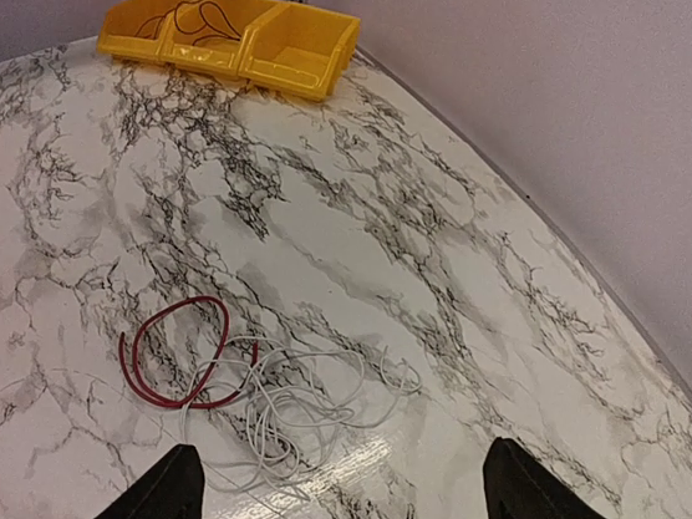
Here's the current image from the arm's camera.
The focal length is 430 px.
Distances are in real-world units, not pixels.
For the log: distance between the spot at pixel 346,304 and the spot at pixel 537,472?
11.3 in

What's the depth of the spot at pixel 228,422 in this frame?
11.0 in

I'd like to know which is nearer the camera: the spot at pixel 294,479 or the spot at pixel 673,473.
the spot at pixel 294,479

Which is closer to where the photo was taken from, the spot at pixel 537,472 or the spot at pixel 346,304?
the spot at pixel 537,472

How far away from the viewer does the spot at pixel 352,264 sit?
15.3 in

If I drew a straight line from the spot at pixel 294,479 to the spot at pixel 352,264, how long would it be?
7.7 in

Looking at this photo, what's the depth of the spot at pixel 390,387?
12.6 in

